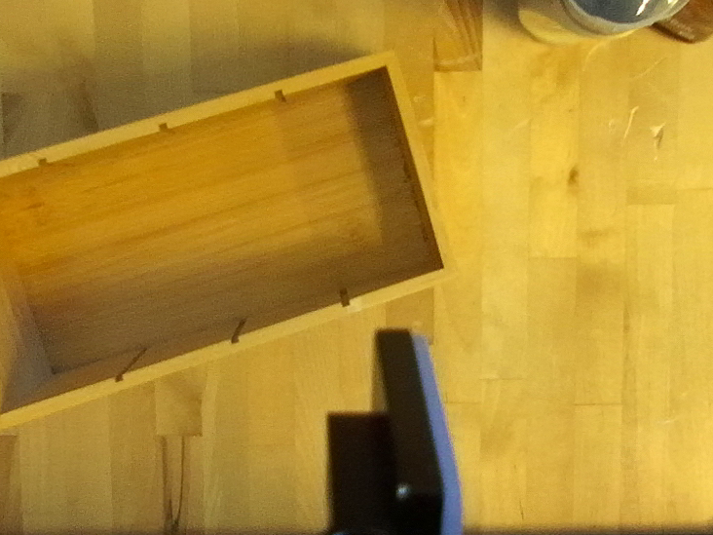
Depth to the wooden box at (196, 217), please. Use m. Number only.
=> 0.596
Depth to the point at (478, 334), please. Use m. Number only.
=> 0.617
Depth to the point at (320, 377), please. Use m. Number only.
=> 0.617
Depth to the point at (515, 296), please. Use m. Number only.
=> 0.616
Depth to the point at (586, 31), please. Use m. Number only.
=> 0.500
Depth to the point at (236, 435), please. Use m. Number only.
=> 0.618
